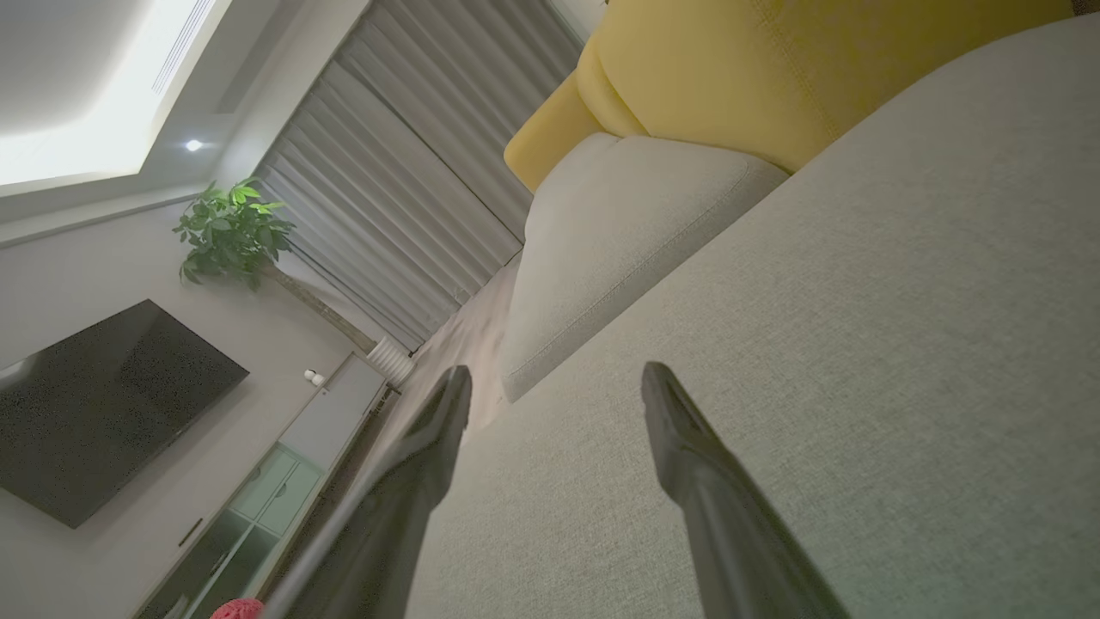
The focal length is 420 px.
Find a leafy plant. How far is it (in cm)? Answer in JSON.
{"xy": [233, 232], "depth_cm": 303.9}
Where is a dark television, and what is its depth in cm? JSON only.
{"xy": [95, 413], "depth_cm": 195.8}
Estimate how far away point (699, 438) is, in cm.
8.4
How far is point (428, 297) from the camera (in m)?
4.15
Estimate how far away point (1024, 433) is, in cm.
14.2
